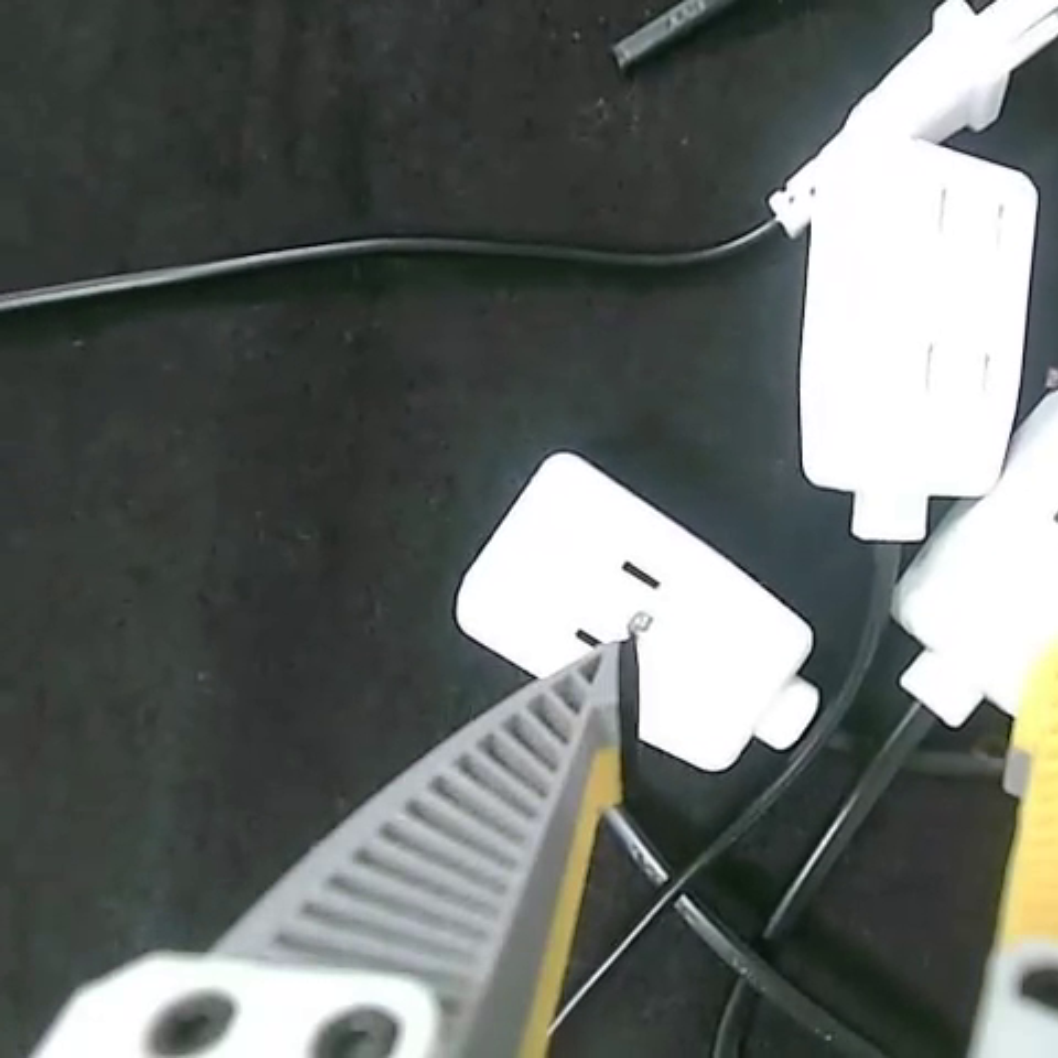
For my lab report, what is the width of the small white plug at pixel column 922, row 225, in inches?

1.3 inches

